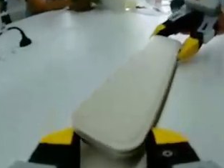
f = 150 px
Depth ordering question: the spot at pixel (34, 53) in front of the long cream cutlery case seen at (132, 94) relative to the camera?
no
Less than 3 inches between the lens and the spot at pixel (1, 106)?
no
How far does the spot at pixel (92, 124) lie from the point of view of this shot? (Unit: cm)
10.5 centimeters
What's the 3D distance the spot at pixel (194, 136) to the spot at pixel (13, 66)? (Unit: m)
0.325 meters
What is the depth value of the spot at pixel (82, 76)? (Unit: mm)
223 millimeters
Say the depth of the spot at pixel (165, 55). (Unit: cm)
20.7 centimeters
